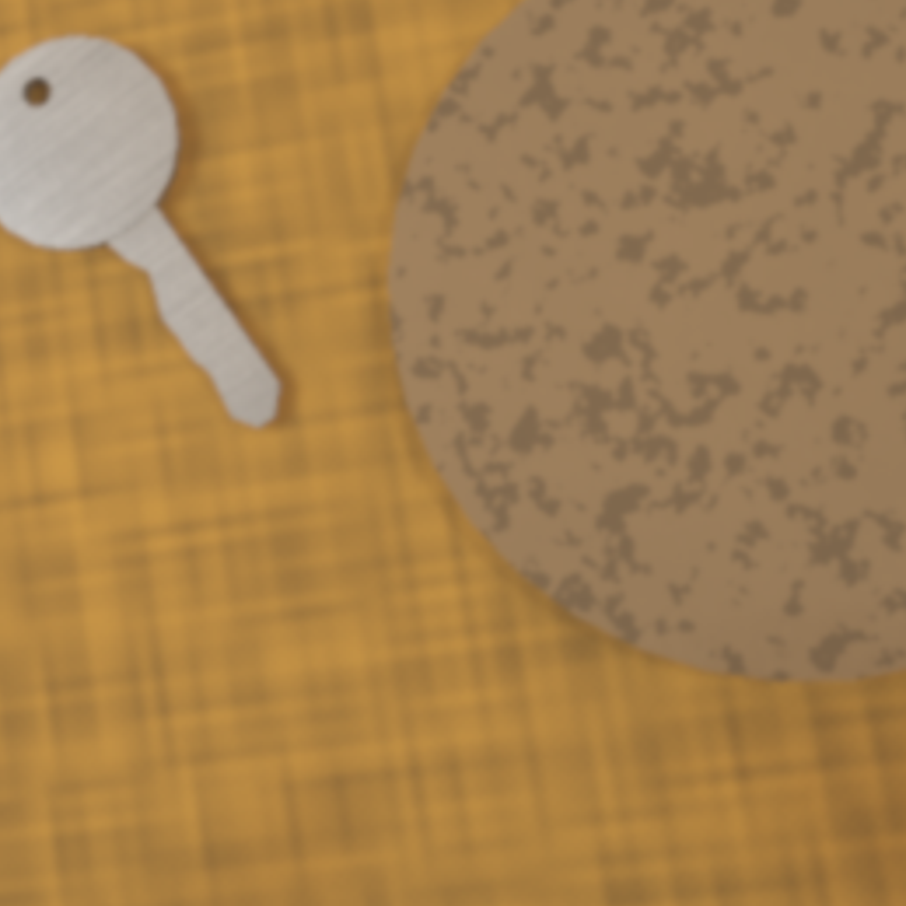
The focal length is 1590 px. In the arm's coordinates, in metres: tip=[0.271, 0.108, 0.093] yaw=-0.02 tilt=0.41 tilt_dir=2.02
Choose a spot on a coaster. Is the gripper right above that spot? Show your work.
Coaster: at (774, 292)
Going straight down, the gripper lands at: (366, 671)
Offset right in the image ≈ 0.049 m
Offset up in the image ≈ 0.045 m
Image right, in the arm's axes = (cos(yaw), sin(yaw)) = (cos(-0.02), sin(-0.02)) = (1.000, -0.020)
Image up, in the arm's axes = (-sin(yaw), cos(yaw)) = (0.020, 1.000)
Move = offset right × image right + offset up × image up = 0.049 × (1.000, -0.020) + 0.045 × (0.020, 1.000) = (0.050, 0.044) m
New position = tip + move = (0.271, 0.108) + (0.050, 0.044) = (0.321, 0.152) m
Distance to move = √(0.050² + 0.044²) = 0.067 m
Lined up (within 0.02 m)? 0.067 ≥ 0.02, so no
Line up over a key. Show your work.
Key: at (110, 190)
Going straight down, the gripper lands at: (366, 671)
Offset right in the image ≈ -0.031 m
Offset up in the image ≈ 0.060 m
Image right, in the arm's axes = (cos(yaw), sin(yaw)) = (cos(-0.02), sin(-0.02)) = (1.000, -0.020)
Image up, in the arm's axes = (-sin(yaw), cos(yaw)) = (0.020, 1.000)
Move = offset right × image right + offset up × image up = -0.031 × (1.000, -0.020) + 0.060 × (0.020, 1.000) = (-0.030, 0.061) m
New position = tip + move = (0.271, 0.108) + (-0.030, 0.061) = (0.241, 0.169) m
Distance to move = √((-0.030)² + 0.061²) = 0.068 m
Lined up already (within 0.02 m)? 0.068 ≥ 0.02, so no
